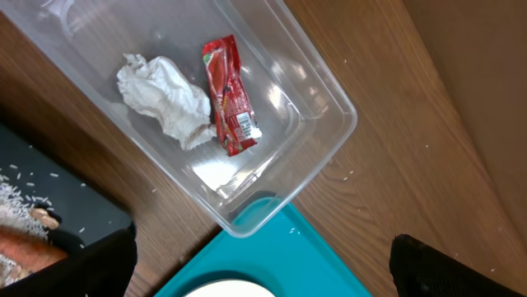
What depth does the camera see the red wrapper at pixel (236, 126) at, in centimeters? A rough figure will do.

33

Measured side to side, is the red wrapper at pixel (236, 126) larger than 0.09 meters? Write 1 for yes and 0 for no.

0

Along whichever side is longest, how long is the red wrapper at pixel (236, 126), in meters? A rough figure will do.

0.13

